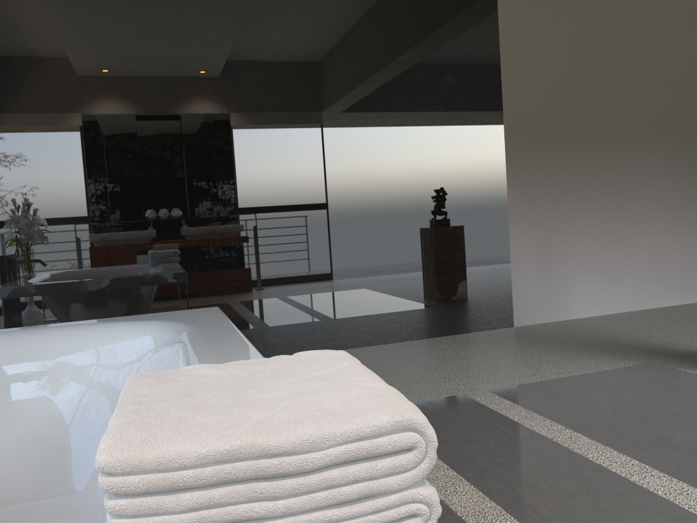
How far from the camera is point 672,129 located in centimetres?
456

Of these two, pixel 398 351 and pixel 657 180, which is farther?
pixel 657 180

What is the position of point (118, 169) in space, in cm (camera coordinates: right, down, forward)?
(-128, -48, 337)

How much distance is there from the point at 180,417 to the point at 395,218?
3.37 metres

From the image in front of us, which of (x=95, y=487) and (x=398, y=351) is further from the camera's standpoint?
(x=398, y=351)

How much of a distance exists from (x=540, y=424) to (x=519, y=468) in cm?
42

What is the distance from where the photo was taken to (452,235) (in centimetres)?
402

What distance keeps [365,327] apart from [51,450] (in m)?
2.19

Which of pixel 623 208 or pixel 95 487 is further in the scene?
pixel 623 208

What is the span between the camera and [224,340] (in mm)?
1655

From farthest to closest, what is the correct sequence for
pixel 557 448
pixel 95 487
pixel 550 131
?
pixel 550 131
pixel 557 448
pixel 95 487

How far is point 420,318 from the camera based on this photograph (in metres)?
3.97

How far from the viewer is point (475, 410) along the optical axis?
2.47 metres

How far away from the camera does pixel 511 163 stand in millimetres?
4141

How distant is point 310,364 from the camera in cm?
76

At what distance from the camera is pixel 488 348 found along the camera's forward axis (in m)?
3.59

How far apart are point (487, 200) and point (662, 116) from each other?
1.63m

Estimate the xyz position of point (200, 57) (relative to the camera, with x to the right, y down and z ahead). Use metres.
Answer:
(-0.85, -1.14, 3.48)

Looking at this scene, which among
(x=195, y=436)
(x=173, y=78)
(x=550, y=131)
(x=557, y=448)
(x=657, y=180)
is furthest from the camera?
(x=657, y=180)

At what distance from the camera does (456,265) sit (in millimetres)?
4037

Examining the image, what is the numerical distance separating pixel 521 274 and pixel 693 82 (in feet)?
6.84

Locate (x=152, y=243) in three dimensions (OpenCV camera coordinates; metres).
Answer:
(-1.11, -0.07, 3.44)

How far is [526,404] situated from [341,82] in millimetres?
2239
